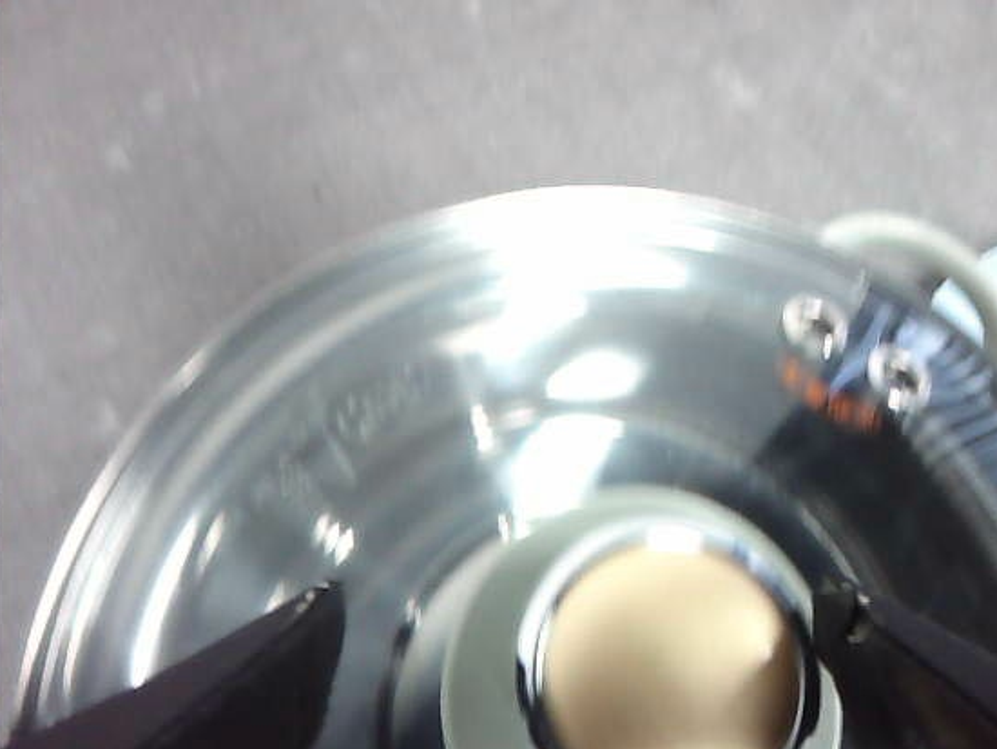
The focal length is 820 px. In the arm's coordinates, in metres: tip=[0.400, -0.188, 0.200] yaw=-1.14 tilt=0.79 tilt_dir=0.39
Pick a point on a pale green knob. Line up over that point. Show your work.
Pale green knob: pixel (669, 680)
Spot straight below the gripper: (582, 602)
Error right in the picture ≈ 0.013 m
Error up in the picture ≈ -0.013 m
Picture right, in the arm's axes = (cos(yaw), sin(yaw)) = (cos(-1.14), sin(-1.14)) = (0.418, -0.909)
Picture up, in the arm's axes = (-sin(yaw), cos(yaw)) = (0.909, 0.418)
Move = error right × picture right + error up × picture up = 0.013 × (0.418, -0.909) + (-0.013) × (0.909, 0.418) = (-0.006, -0.017) m
New position = tip + move = (0.400, -0.188) + (-0.006, -0.017) = (0.394, -0.205) m
Distance to move = √((-0.006)² + (-0.017)²) = 0.018 m
Lined up before the move (within 0.02 m)? 0.018 < 0.02, so yes
